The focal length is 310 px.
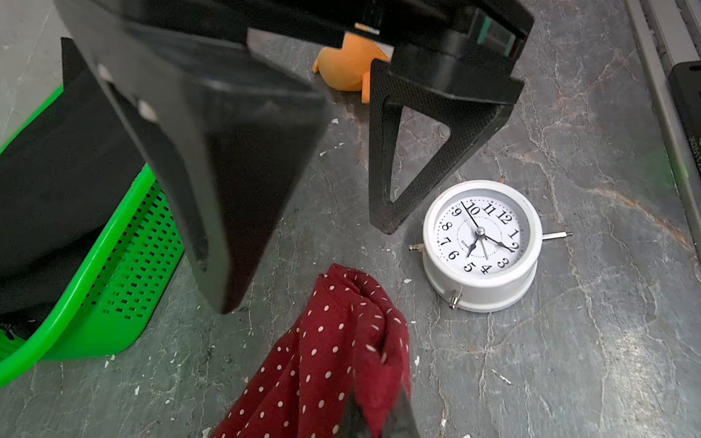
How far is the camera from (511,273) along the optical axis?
0.634 feet

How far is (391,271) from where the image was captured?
274 millimetres

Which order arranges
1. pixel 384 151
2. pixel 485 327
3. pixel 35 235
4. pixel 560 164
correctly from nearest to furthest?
pixel 384 151 < pixel 485 327 < pixel 560 164 < pixel 35 235

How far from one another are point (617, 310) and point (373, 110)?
8.52 inches

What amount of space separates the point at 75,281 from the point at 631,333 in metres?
0.403

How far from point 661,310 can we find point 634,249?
0.143 feet

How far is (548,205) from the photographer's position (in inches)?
10.02

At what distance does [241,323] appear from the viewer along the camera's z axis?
301 millimetres

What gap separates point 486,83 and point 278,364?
221 mm

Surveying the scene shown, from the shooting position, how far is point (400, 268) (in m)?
0.273

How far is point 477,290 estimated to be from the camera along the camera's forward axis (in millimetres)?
199

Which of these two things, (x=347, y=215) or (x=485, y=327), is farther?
(x=347, y=215)

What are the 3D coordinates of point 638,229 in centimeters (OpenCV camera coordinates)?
(22.2, 0.8, 22.3)

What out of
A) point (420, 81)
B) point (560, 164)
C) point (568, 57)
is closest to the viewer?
point (420, 81)

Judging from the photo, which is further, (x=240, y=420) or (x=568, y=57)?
(x=568, y=57)

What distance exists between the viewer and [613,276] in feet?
0.702

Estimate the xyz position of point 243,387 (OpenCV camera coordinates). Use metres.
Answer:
(-0.087, 0.131, 0.271)

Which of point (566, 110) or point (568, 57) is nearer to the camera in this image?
point (566, 110)

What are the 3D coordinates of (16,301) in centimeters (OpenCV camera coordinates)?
(-28.3, 6.6, 29.6)

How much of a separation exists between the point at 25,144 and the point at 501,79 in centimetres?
45.8

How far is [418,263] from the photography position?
26.9 centimetres

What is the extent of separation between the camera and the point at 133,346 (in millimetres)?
329

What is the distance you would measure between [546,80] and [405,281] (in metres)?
0.253
